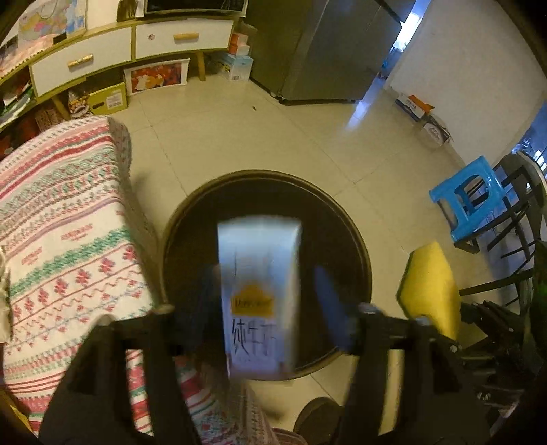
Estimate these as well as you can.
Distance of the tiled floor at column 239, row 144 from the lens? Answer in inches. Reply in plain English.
Roughly 28.3 inches from the viewpoint.
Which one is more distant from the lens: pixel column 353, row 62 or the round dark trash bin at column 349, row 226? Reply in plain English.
Pixel column 353, row 62.
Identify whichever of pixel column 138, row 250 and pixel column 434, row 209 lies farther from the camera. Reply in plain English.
Pixel column 434, row 209 is farther.
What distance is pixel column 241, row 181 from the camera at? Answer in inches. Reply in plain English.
The depth is 10.6 inches.
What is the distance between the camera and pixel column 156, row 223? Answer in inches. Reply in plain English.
19.1 inches, roughly.
